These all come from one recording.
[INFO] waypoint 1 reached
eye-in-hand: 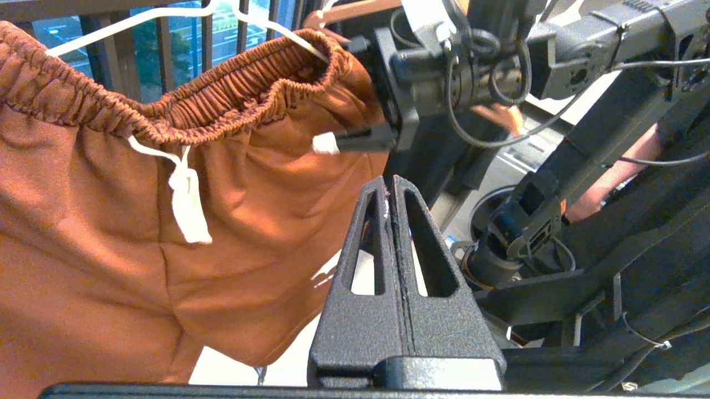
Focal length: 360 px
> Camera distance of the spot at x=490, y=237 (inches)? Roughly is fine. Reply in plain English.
The camera is 24 inches from the spot at x=490, y=237.
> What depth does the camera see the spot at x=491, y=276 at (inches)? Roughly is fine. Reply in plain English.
It's 25 inches away.
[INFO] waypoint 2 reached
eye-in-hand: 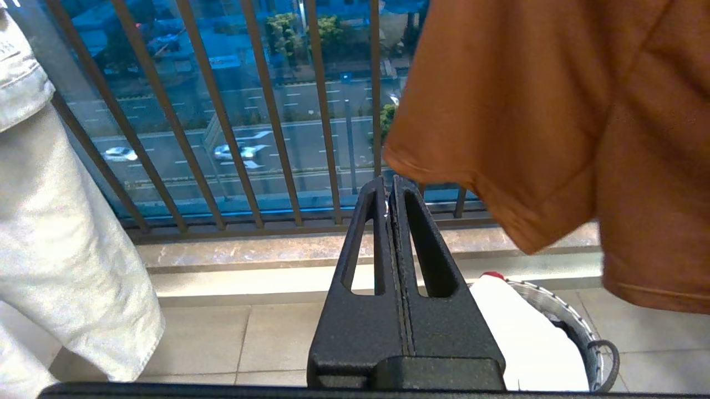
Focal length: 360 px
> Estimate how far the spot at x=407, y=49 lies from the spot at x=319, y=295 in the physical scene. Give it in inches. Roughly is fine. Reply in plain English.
30 inches
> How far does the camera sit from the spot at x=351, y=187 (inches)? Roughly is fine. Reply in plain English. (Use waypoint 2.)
I'd estimate 44 inches.
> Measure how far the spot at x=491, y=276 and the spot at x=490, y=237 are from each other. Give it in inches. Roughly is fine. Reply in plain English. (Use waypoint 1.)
~3 inches
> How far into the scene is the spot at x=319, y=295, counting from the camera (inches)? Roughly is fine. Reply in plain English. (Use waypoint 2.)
Approximately 46 inches.
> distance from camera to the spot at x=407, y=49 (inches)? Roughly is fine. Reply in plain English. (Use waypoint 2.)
That's 33 inches.
